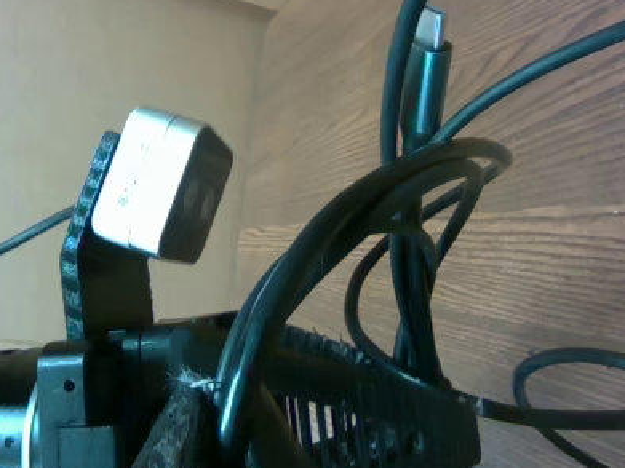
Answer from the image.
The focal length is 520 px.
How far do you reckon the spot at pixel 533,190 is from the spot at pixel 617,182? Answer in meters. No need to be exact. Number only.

0.05

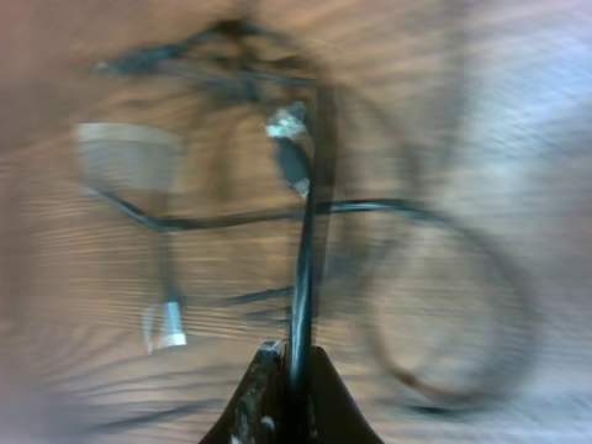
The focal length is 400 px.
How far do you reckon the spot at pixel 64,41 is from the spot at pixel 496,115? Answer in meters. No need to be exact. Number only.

0.30

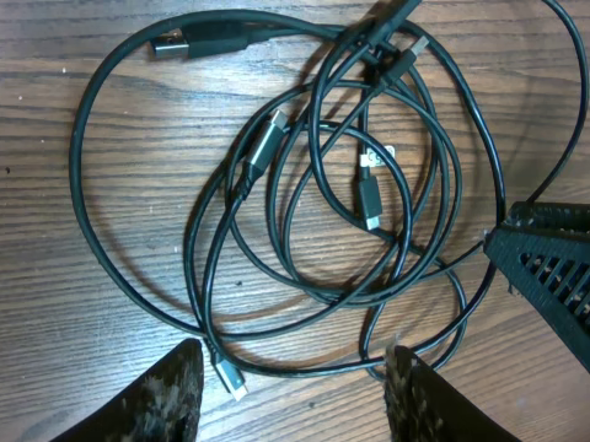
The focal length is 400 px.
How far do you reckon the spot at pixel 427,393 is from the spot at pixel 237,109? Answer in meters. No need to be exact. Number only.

0.15

